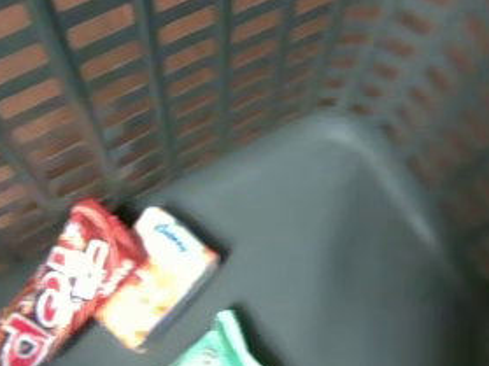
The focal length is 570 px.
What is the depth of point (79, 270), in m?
0.33
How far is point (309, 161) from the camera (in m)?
0.41
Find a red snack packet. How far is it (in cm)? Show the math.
Pixel: (95, 256)
Edge pixels: (28, 280), (80, 328)
Size in pixels = sqrt((80 - 28)^2 + (328 - 280)^2) = 71 px
Real size: about 4.3 cm
Distance from the camera = focal length * real size / size in pixels = 570 * 4.3 / 71 = 34.5 cm
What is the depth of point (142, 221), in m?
0.35
